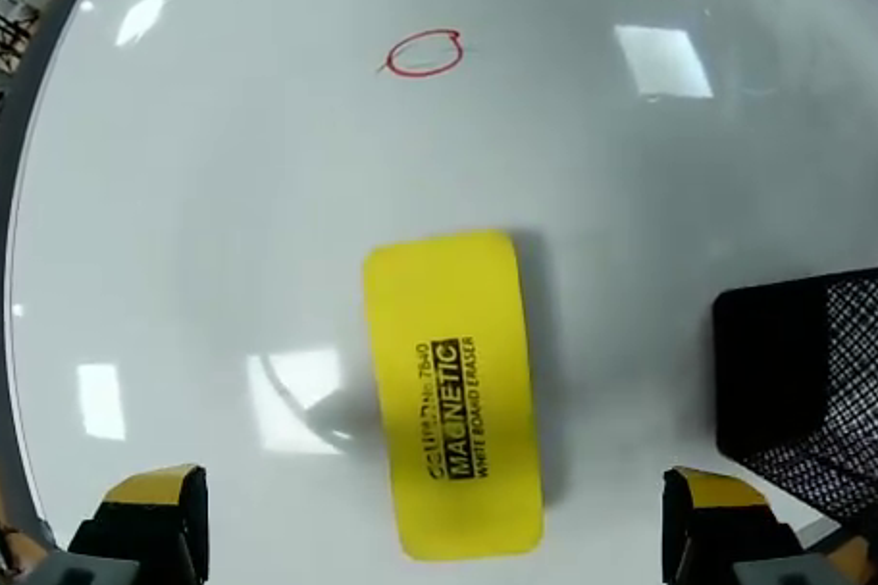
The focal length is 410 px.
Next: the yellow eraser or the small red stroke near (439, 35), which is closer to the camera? yellow eraser
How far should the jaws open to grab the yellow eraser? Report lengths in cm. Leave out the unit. 4.7
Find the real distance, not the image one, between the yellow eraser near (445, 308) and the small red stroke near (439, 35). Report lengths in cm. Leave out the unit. 12.9
